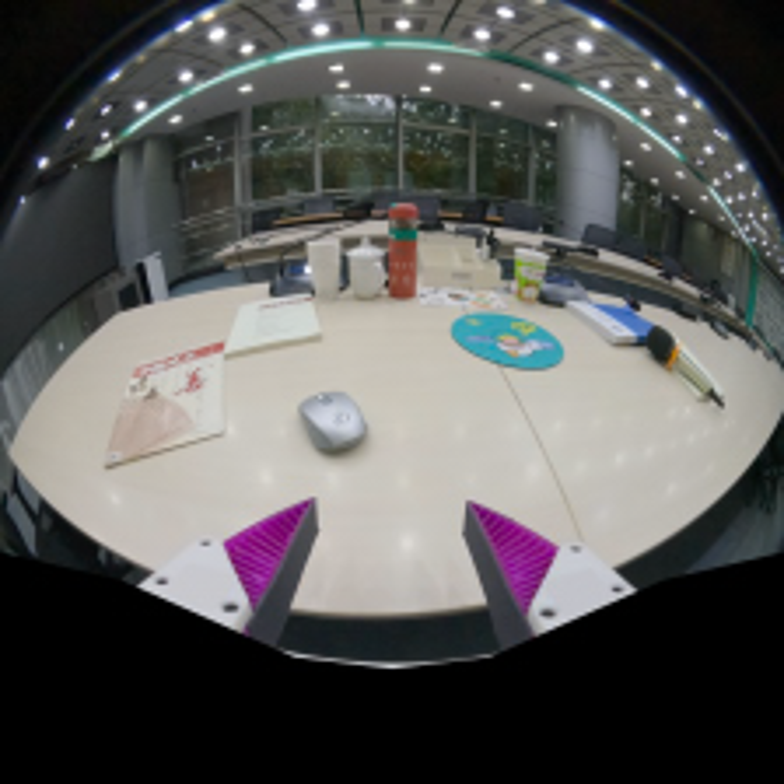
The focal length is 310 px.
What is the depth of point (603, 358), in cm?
49.7
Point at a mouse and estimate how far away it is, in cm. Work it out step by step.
Position in the image: (334, 421)
Endpoints: (306, 433), (358, 412)
Apparent size = √((358 − 306)² + (433 − 412)²) = 56 px
Real size ≈ 6.1 cm
Distance from the camera = focal length × real size / apparent size = 310 × 6.1 / 56 = 33.8 cm
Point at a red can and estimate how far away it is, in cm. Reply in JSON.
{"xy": [404, 253], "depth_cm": 62.9}
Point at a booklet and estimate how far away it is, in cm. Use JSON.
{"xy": [166, 404], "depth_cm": 37.0}
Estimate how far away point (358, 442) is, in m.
0.331
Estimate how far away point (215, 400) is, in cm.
38.3
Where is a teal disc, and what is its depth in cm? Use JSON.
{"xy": [509, 341], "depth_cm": 52.6}
